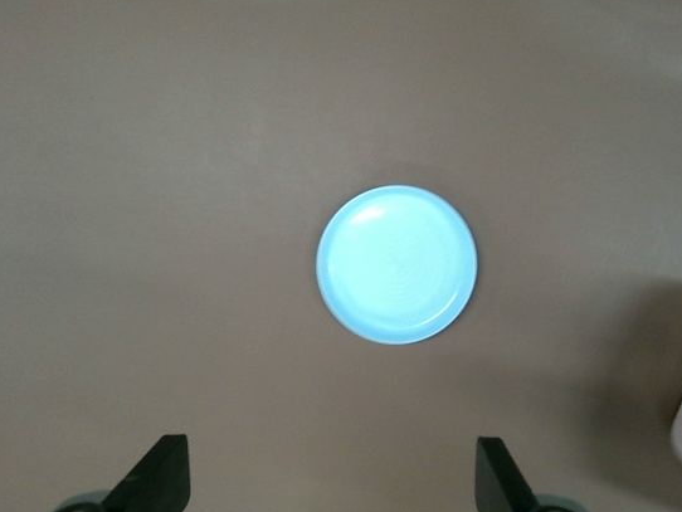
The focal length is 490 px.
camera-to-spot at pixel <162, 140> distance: 63.2 cm.
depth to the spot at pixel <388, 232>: 58.1 cm.
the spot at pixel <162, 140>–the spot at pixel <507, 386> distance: 52.5 cm.
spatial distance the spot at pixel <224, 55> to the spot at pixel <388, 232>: 29.5 cm.
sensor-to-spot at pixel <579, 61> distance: 54.3 cm.
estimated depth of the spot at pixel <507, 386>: 57.0 cm.
